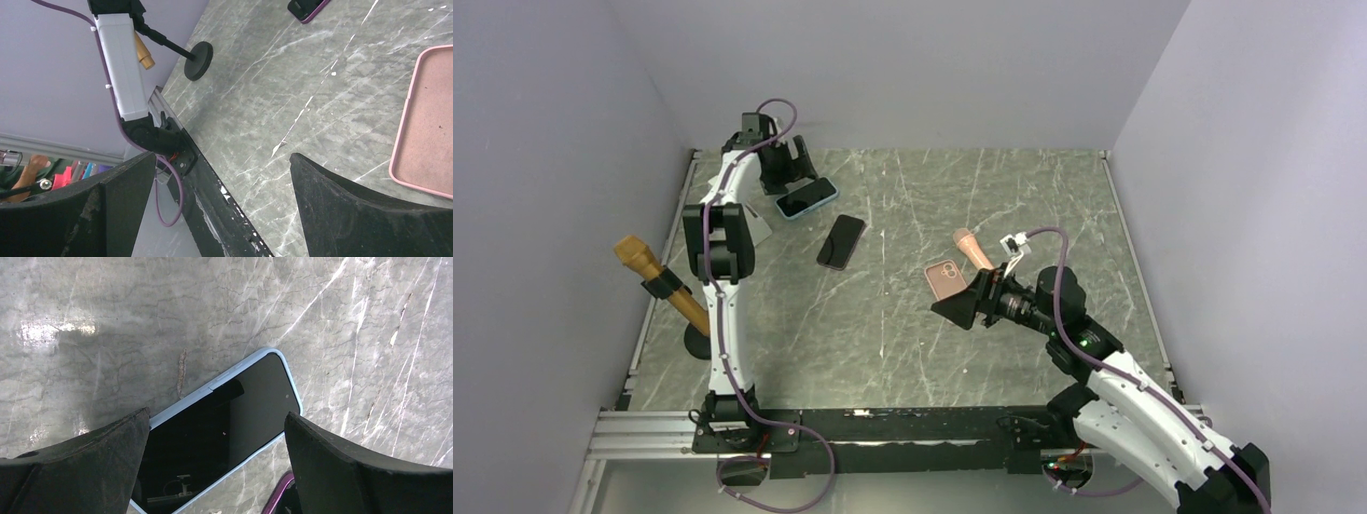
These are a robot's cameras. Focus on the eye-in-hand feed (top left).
Q1. to reach the empty pink case at pixel [427, 117] do the jaws go right?
1. Yes
2. No
A1. 1. Yes

Q2. How far must the jaws travel forward to reach the level of the empty pink case at pixel [427, 117]?
1. 30.1 cm
2. 15.6 cm
3. 8.0 cm
4. 58.4 cm
A2. 3. 8.0 cm

